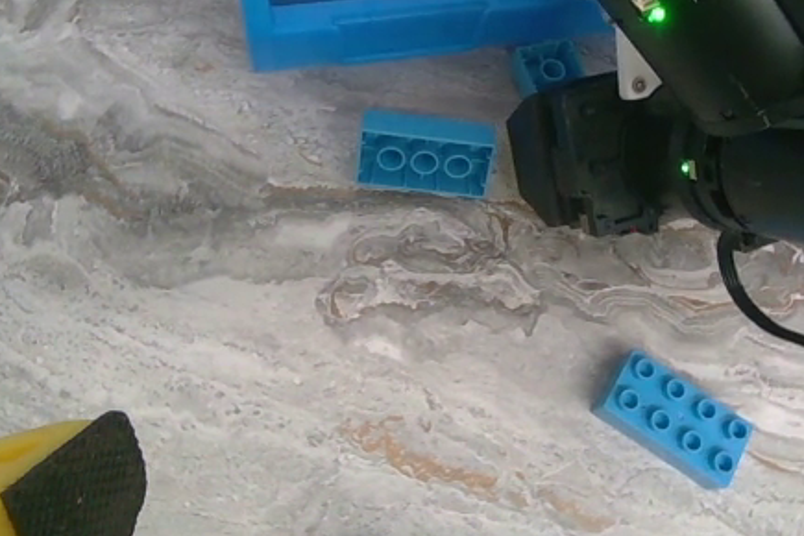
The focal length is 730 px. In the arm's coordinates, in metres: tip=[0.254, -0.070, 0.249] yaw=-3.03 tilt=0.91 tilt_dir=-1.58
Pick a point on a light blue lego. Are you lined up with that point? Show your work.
Light blue lego: at (413, 152)
Where the gripper would land if it went straight down: (395, 519)
Offset right in the image ≈ -0.001 m
Offset up in the image ≈ 0.158 m
Image right, in the arm's axes = (cos(yaw), sin(yaw)) = (cos(-3.03), sin(-3.03)) = (-0.994, -0.111)
Image up, in the arm's axes = (-sin(yaw), cos(yaw)) = (0.111, -0.994)
Move = offset right × image right + offset up × image up = -0.001 × (-0.994, -0.111) + 0.158 × (0.111, -0.994) = (0.019, -0.157) m
New position = tip + move = (0.254, -0.070) + (0.019, -0.157) = (0.273, -0.227) m
Length of the move = √(0.019² + (-0.157)²) = 0.158 m
Lined up (within 0.02 m)? 0.158 ≥ 0.02, so no
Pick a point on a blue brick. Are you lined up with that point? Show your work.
Blue brick: at (662, 411)
Where the gripper would land if it went straight down: (395, 519)
Offset right in the image ≈ 0.114 m
Offset up in the image ≈ 0.044 m
Image right, in the arm's axes = (cos(yaw), sin(yaw)) = (cos(-3.03), sin(-3.03)) = (-0.994, -0.111)
Image up, in the arm's axes = (-sin(yaw), cos(yaw)) = (0.111, -0.994)
Move = offset right × image right + offset up × image up = 0.114 × (-0.994, -0.111) + 0.044 × (0.111, -0.994) = (-0.108, -0.056) m
New position = tip + move = (0.254, -0.070) + (-0.108, -0.056) = (0.146, -0.126) m
Length of the move = √((-0.108)² + (-0.056)²) = 0.122 m
Lined up (within 0.02 m)? 0.122 ≥ 0.02, so no
